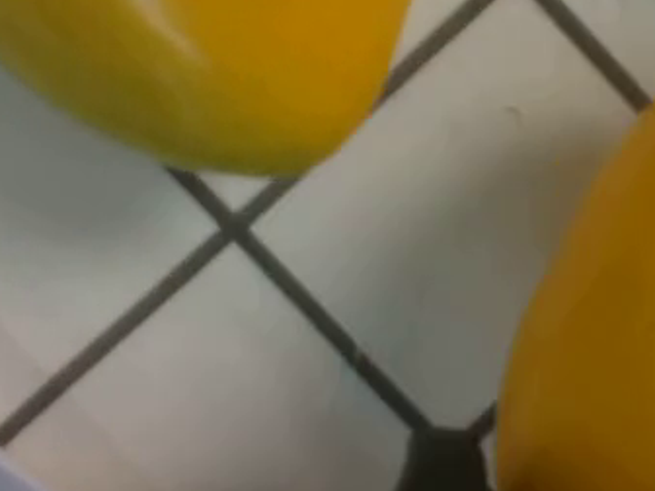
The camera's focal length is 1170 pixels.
### Checking: how far is the spot at [441, 162] from my camera right now? Use centimetres. A rough figure will do.
14

### Checking: how far is the spot at [102, 326] from my camera right now? Use centimetres. A rough figure will do.
15

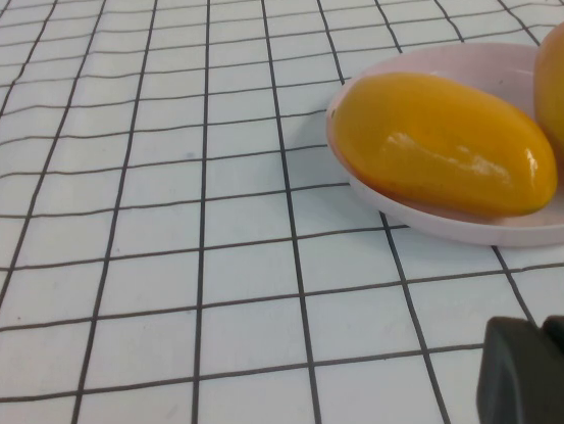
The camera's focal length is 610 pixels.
### Checking: how far is the spot at [238, 199] from my camera right now? Use centimetres. A rough figure will do.
34

### Checking: how far is the spot at [92, 21] from my camera right now? Use centimetres. A rough figure will do.
55

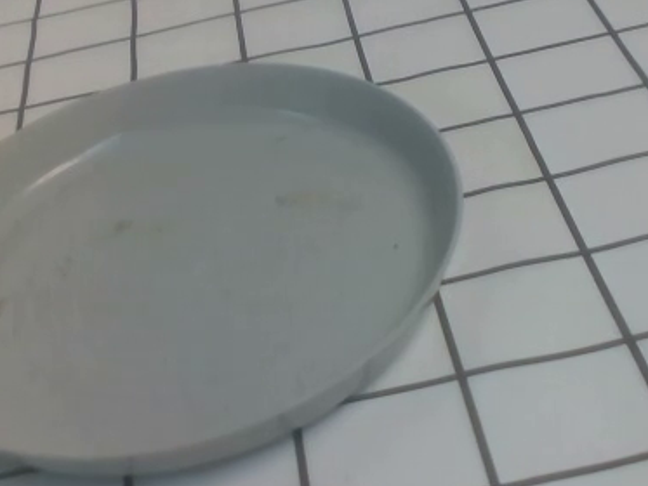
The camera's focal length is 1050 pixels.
### Checking: how far is the spot at [216, 396] from my camera right now? Use centimetres. A rough figure will do.
31

### Checking: how far is the spot at [99, 427] from my camera right now? Use centimetres. A rough figure will do.
31

